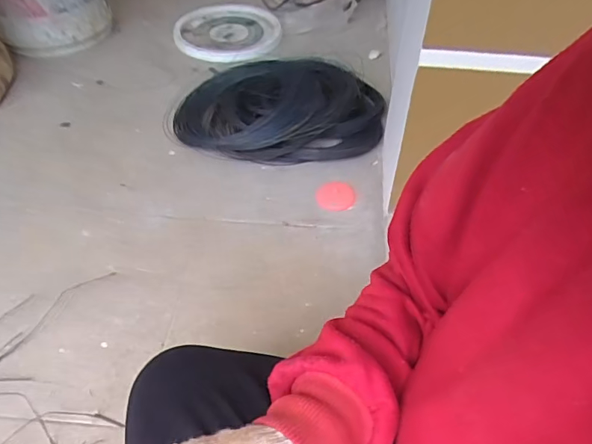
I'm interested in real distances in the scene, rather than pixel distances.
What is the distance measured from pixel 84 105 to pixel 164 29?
0.302 metres

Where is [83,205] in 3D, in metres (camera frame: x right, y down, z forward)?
(-0.397, -0.029, 0.875)

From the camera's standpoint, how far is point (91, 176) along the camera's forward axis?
36.10 inches

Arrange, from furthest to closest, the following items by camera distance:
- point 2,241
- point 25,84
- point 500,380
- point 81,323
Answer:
point 25,84 → point 2,241 → point 81,323 → point 500,380

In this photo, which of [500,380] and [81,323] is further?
[81,323]

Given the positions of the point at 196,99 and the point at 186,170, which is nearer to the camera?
the point at 186,170

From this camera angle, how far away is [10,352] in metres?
0.682

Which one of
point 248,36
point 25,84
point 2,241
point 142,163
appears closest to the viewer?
point 2,241

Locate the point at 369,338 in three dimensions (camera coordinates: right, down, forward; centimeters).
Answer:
(5.1, 8.2, 31.5)

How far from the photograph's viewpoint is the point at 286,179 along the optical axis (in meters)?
0.924

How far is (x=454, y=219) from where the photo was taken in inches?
10.59

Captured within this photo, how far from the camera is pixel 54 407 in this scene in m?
0.622

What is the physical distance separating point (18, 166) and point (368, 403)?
981 millimetres

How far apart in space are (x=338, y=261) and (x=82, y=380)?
434mm

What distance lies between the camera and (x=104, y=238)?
0.826m

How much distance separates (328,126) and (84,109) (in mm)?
555

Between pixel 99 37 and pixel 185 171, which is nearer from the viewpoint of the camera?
pixel 185 171

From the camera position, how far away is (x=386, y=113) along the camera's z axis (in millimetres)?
1097

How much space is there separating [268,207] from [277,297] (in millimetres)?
204

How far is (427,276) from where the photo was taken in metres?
0.310

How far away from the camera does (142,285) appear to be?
76.8 centimetres

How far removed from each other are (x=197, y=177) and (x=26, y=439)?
20.32 inches

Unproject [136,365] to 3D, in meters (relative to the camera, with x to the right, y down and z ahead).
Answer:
(-0.235, 0.211, 0.673)
